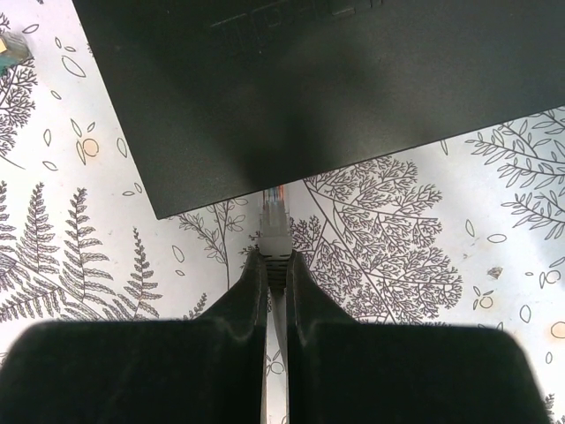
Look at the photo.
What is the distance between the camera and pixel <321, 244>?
~15.0 cm
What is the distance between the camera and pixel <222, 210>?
~14.9 cm
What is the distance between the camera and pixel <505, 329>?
~15.3 cm
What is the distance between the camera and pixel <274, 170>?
~11.6 cm
